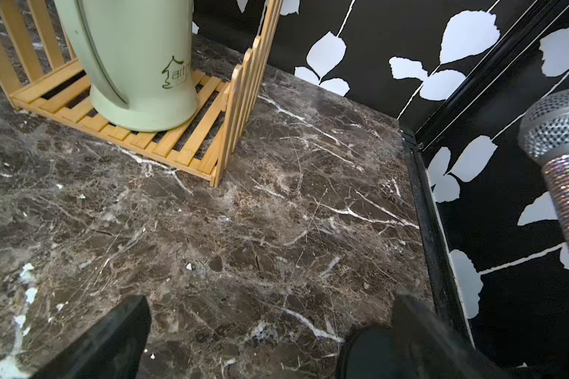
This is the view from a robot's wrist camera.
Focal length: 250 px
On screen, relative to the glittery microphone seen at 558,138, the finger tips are lower.
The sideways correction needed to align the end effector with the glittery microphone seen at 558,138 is 7 inches to the right.
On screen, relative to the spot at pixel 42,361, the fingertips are higher.
